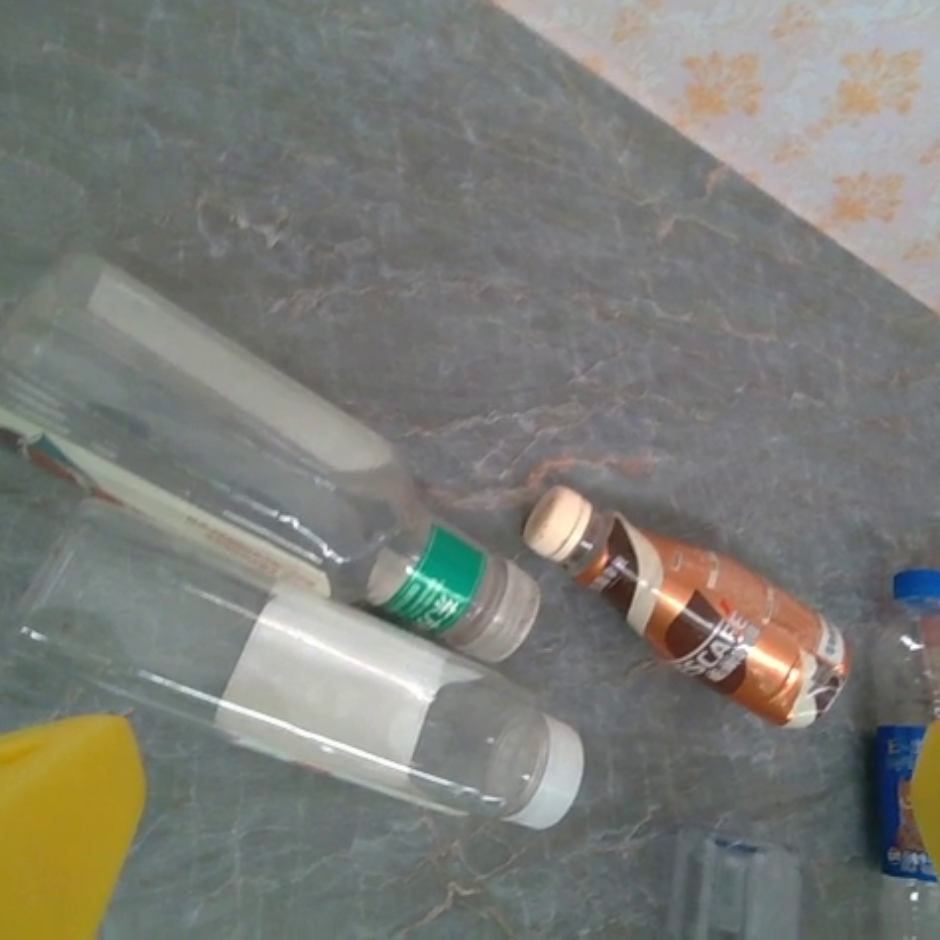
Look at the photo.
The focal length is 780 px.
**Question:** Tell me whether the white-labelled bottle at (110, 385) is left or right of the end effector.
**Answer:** With the gripper as reference, the white-labelled bottle at (110, 385) sits to the left.

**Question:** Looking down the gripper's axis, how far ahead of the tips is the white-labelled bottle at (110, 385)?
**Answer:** Only counting the approach direction, the white-labelled bottle at (110, 385) is forward of the fingertip plane by 14.5 cm.

